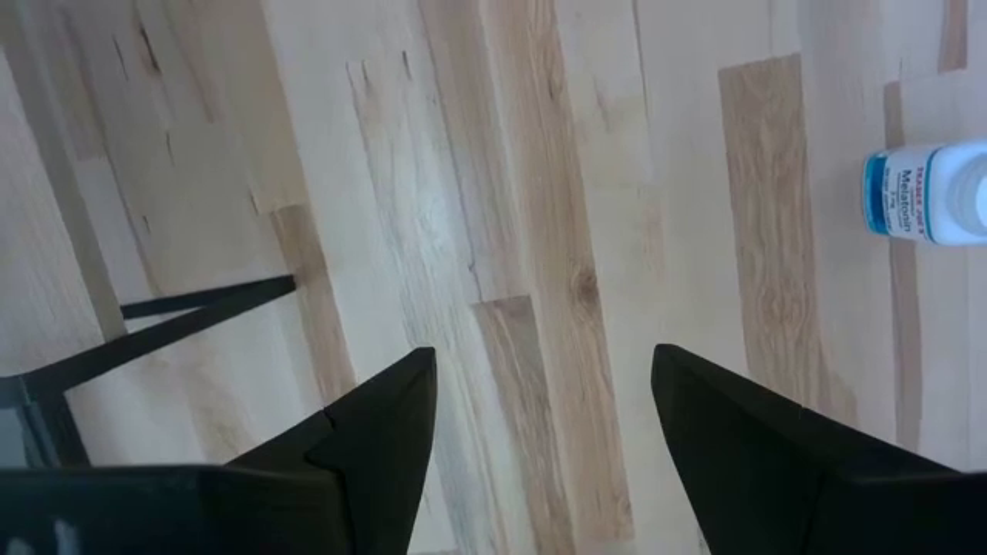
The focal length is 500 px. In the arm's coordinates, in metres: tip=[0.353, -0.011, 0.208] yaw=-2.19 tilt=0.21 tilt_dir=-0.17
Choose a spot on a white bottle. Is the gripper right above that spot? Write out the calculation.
White bottle: pixel (922, 179)
Where the gripper would land: (547, 260)
Error right in the image: about 0.187 m
Error up in the image: about 0.047 m
Image right, in the arm's axes = (cos(yaw), sin(yaw)) = (cos(-2.19), sin(-2.19)) = (-0.580, -0.814)
Image up, in the arm's axes = (-sin(yaw), cos(yaw)) = (0.814, -0.580)
Move = error right * image right + error up * image up = 0.187 * (-0.580, -0.814) + 0.047 * (0.814, -0.580) = (-0.070, -0.179) m
New position = tip + move = (0.353, -0.011) + (-0.070, -0.179) = (0.283, -0.190) m
Distance to move = sqrt((-0.070)^2 + (-0.179)^2) = 0.192 m
Lined up (within 0.02 m)? 0.192 >= 0.02, so no
